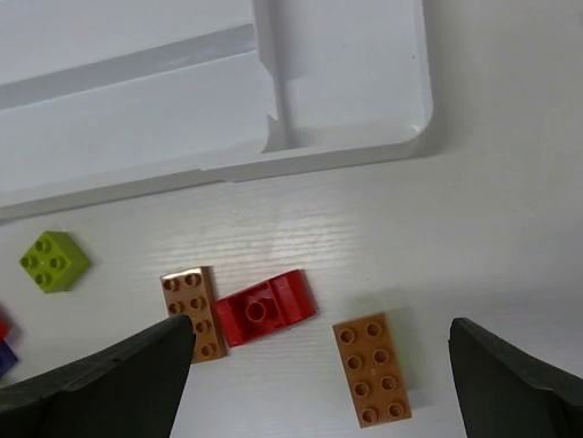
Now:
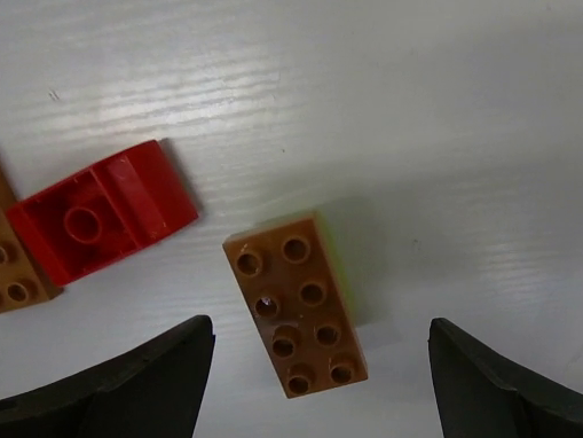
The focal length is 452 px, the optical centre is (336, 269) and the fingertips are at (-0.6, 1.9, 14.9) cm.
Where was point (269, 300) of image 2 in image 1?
[356, 359]
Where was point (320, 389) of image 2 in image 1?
[381, 421]
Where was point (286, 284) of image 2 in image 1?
[366, 350]
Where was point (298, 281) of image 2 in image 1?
[373, 348]
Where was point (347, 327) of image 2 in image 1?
[400, 379]
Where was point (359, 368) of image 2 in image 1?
[406, 408]
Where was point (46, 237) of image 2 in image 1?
[236, 317]
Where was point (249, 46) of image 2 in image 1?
[354, 224]
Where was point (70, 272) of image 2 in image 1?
[243, 339]
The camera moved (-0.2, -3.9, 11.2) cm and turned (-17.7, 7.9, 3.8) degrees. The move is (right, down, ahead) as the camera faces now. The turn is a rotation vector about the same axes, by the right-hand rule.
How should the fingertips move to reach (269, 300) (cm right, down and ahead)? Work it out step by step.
Match in image 1: (356, 359)
Lens distortion: small
With the camera's turn undone = (356, 359) rotated by (17.7, -7.9, -3.8) degrees = (294, 219)
Shift in y = 219 - 300 = -81 px
Pixels from centre = 219 - 269 = -50 px
Depth = (focal length * move down - pixels from centre * move ahead) / shift = (452 * (-3.9) - (-50) * 11.2) / (-81) = (-1762.8 - (-560)) / (-81) = -1202.8 / (-81) = 14.8 cm
Right of the camera = (x - centre x) * depth / focal length = (269 - 336) * 14.8 / 452 = -2.2 cm
Down from the camera = (y - centre y) * depth / focal length = (300 - 269) * 14.8 / 452 = 1.0 cm
From the fingertips = (right, down, depth) - fingertips = (-2.2, 1.0, 14.8) - (-0.6, 1.9, 14.9) = (-1.6, -0.9, -0.1) cm
Between the fingers? maybe
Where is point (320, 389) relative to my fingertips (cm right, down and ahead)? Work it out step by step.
Match in image 1: (381, 421)
Lens distortion: small
With the camera's turn undone = (381, 421) rotated by (17.7, -7.9, -3.8) degrees = (322, 274)
Shift in y = 274 - 389 = -115 px
Pixels from centre = 274 - 269 = 5 px
Depth = (focal length * move down - pixels from centre * move ahead) / shift = (452 * (-3.9) - 5 * 11.2) / (-115) = (-1762.8 - 56) / (-115) = -1818.8 / (-115) = 15.8 cm
Right of the camera = (x - centre x) * depth / focal length = (320 - 336) * 15.8 / 452 = -0.6 cm
Down from the camera = (y - centre y) * depth / focal length = (389 - 269) * 15.8 / 452 = 4.2 cm
From the fingertips = (right, down, depth) - fingertips = (-0.6, 4.2, 15.8) - (-0.6, 1.9, 14.9) = (0.0, 2.3, 0.9) cm
Between the fingers? no
